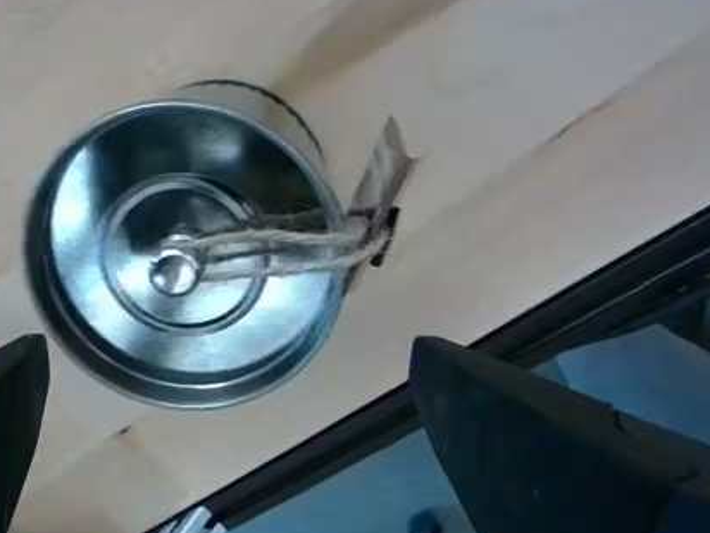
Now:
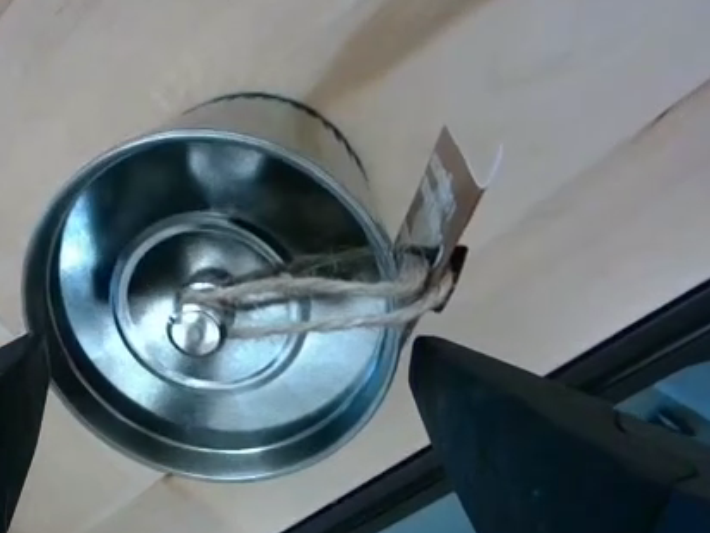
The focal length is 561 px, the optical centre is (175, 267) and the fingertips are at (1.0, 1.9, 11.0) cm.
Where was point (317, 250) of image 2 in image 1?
[278, 211]
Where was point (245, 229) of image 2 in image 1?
[219, 189]
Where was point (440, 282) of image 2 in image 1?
[377, 235]
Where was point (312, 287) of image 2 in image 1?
[272, 237]
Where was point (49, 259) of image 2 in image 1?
[46, 210]
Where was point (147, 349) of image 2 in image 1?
[128, 293]
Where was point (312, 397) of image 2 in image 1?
[269, 337]
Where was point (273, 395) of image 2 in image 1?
[235, 335]
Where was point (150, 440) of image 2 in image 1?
[127, 375]
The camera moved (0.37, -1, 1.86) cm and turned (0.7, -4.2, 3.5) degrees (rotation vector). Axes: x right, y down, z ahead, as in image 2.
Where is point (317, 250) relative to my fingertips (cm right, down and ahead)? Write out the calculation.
Match in image 1: (278, 211)
Lens distortion: small
Without the rotation = (278, 211) rotated by (-0.7, 4.2, -3.5) degrees = (318, 210)
Parallax in y = 210 - 250 = -40 px
Pixels from centre = 210 - 267 = -57 px
Depth = (focal length × move down - pixels from centre × move ahead) / parallax = (561 × (-1) - (-57) × 1.86) / (-40) = (-561 - (-106.02)) / (-40) = -454.98 / (-40) = 11.4 cm
Right of the camera = (x - centre x) × depth / focal length = (317 - 175) × 11.4 / 561 = 2.9 cm
Down from the camera = (y - centre y) × depth / focal length = (250 - 267) × 11.4 / 561 = -0.3 cm
Offset = (right, down, depth) - fingertips = (2.9, -0.3, 11.4) - (1.0, 1.9, 11.0) = (1.9, -2.2, 0.4) cm
Would the fingertips close on that exact spot? no
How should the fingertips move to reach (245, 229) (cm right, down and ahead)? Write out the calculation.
Match in image 1: (219, 189)
Lens distortion: small
Without the rotation = (219, 189) rotated by (-0.7, 4.2, -3.5) degrees = (256, 192)
Parallax in y = 192 - 229 = -37 px
Pixels from centre = 192 - 267 = -75 px
Depth = (focal length × move down - pixels from centre × move ahead) / parallax = (561 × (-1) - (-75) × 1.86) / (-37) = (-561 - (-139.5)) / (-37) = -421.5 / (-37) = 11.4 cm
Right of the camera = (x - centre x) × depth / focal length = (245 - 175) × 11.4 / 561 = 1.4 cm
Down from the camera = (y - centre y) × depth / focal length = (229 - 267) × 11.4 / 561 = -0.8 cm
Offset = (right, down, depth) - fingertips = (1.4, -0.8, 11.4) - (1.0, 1.9, 11.0) = (0.4, -2.7, 0.4) cm
Would the fingertips close on that exact spot? no
